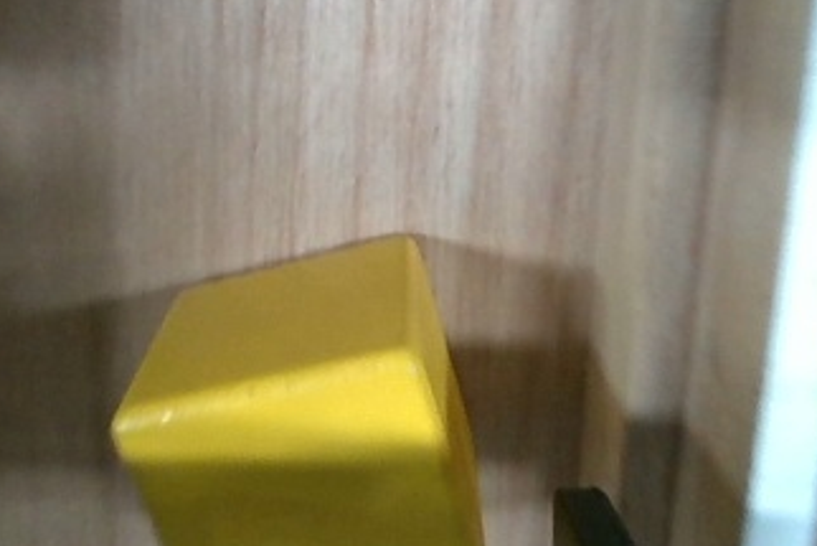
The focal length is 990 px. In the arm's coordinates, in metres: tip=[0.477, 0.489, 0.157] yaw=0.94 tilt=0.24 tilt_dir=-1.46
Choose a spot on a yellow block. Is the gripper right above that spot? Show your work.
Yellow block: pixel (293, 438)
Spot straight below the gripper: (266, 509)
Gap right in the picture: about 0.006 m
Gap up in the picture: about 0.018 m
Picture right, in the arm's axes = (cos(yaw), sin(yaw)) = (cos(0.94), sin(0.94)) = (0.590, 0.808)
Picture up, in the arm's axes = (-sin(yaw), cos(yaw)) = (-0.808, 0.590)
Move = gap right * picture right + gap up * picture up = 0.006 * (0.590, 0.808) + 0.018 * (-0.808, 0.590) = (-0.011, 0.015) m
Goal = tip + move = (0.477, 0.489) + (-0.011, 0.015) = (0.466, 0.504) m
Length of the move = sqrt((-0.011)^2 + 0.015^2) = 0.019 m
Lined up (within 0.02 m)? 0.019 < 0.02, so yes
